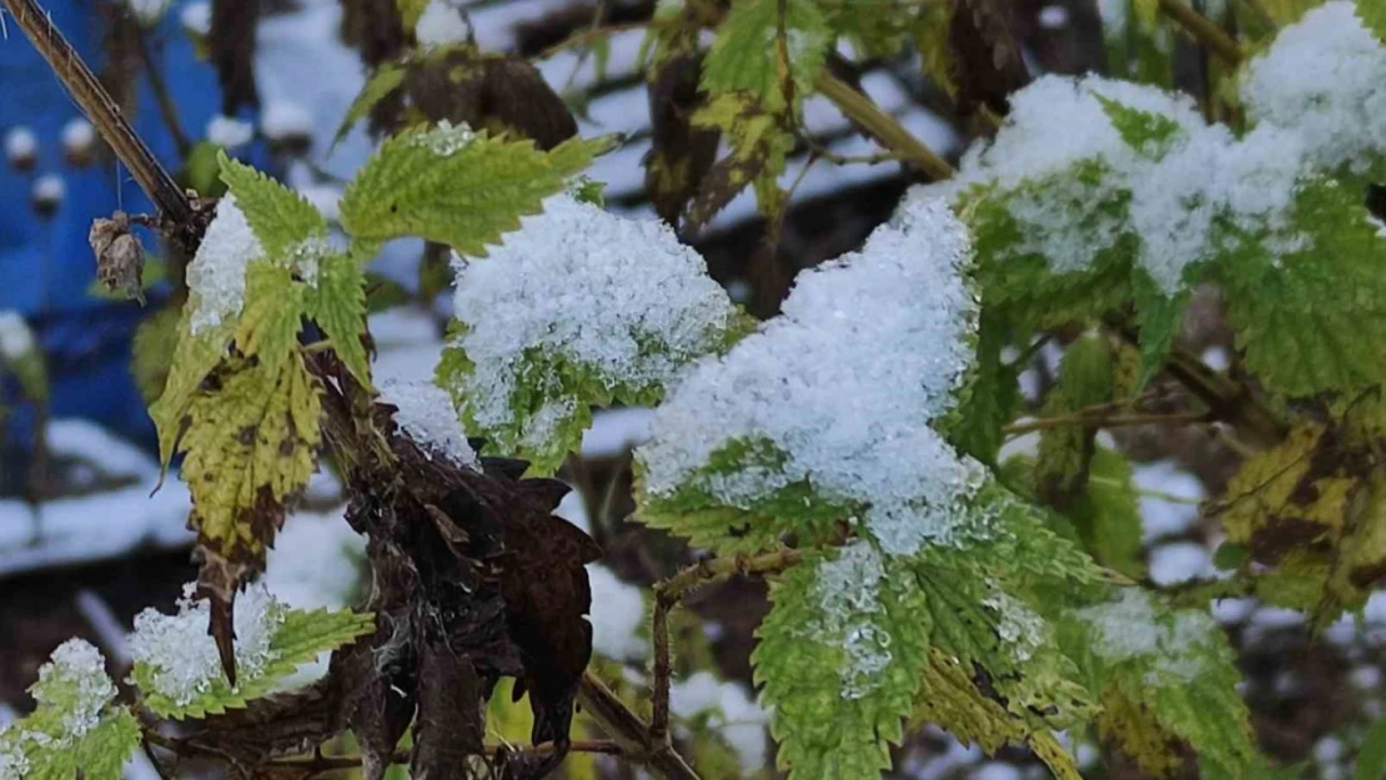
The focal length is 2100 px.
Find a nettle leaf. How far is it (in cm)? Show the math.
Location: (457, 186)
Opposite edges: (341, 205), (607, 145)
Apparent size = sqrt((607 - 341)**2 + (205 - 145)**2) = 273 px
True size ~ 4.0 cm
Distance = focal length * true size / apparent size = 2100 * 4.0 / 273 = 30.8 cm
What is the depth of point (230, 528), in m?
0.30
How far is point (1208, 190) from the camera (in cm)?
37.9
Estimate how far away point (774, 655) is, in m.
0.33
